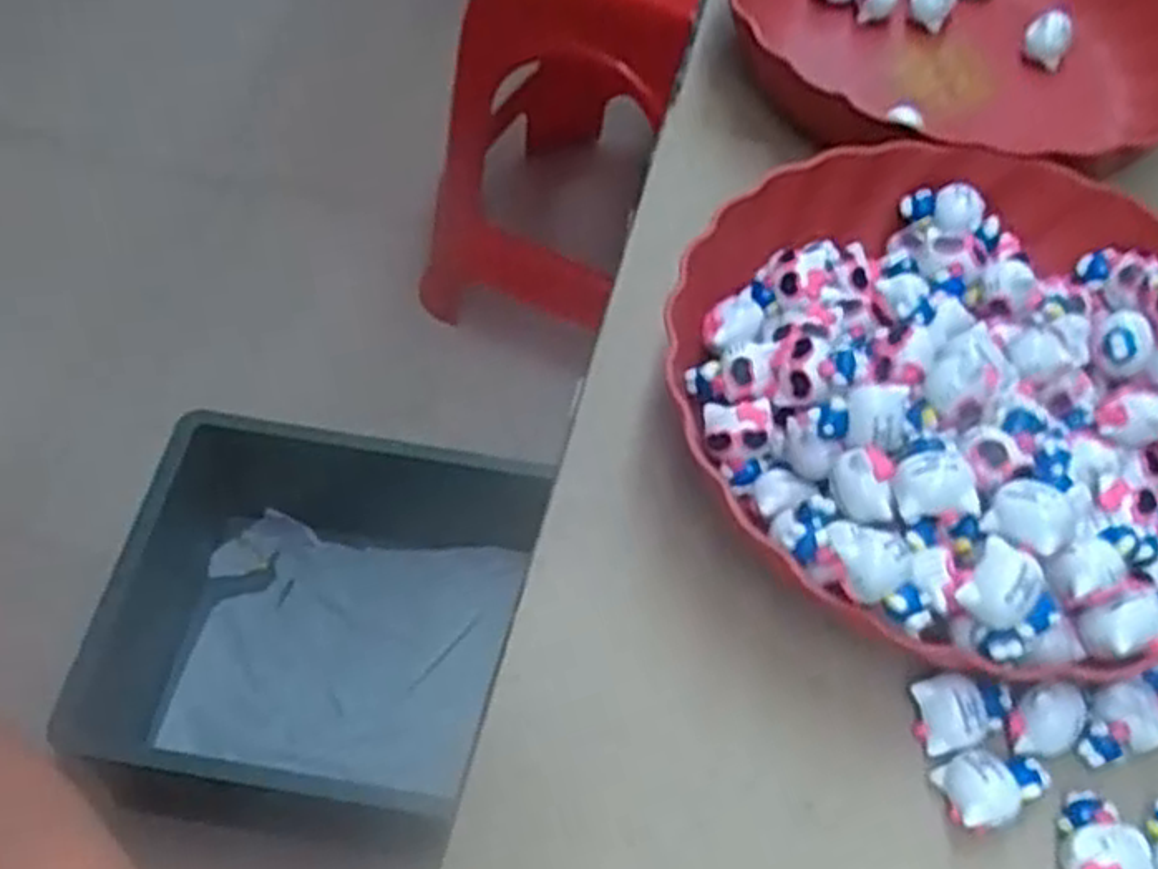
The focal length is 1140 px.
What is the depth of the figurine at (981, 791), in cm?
37.8
